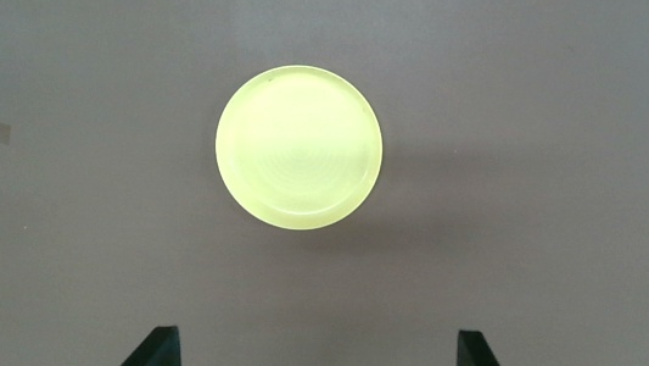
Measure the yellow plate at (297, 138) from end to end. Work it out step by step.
Actual size: about 18.7 cm
Endpoints: (216, 147), (381, 147)
Size in the image = 381 - 216 = 165 px
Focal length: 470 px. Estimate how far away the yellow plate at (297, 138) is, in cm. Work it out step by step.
Depth = focal length * actual size / size in the image = 470 * 18.7 / 165 = 53.3 cm
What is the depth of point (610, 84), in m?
0.531
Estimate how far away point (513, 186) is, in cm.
55.3
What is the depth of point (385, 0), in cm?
51.3
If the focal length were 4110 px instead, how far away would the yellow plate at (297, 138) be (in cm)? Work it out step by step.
Depth = focal length * actual size / size in the image = 4110 * 18.7 / 165 = 465.8 cm
